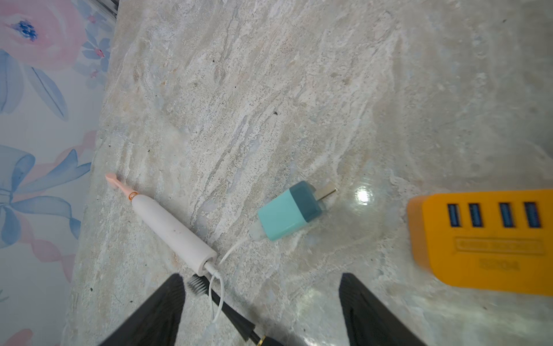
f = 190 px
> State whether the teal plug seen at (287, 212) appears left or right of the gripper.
The answer is right.
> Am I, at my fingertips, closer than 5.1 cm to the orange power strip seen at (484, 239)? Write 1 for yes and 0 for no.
0
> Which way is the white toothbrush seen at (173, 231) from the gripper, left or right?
The answer is left.
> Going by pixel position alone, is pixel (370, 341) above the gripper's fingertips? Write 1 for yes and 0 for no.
0.
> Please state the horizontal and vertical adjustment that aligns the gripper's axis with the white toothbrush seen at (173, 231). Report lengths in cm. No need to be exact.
It's 10 cm left and 5 cm down.
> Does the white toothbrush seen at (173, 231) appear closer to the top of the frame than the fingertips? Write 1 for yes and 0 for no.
1.
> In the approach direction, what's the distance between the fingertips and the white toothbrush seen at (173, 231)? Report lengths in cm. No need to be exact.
Looks like 9 cm.
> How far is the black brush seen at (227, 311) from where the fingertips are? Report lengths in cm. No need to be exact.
Roughly 11 cm.
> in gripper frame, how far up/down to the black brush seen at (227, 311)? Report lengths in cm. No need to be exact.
Move the gripper 9 cm down.
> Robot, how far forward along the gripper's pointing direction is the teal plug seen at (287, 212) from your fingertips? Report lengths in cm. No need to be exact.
Looks like 5 cm.
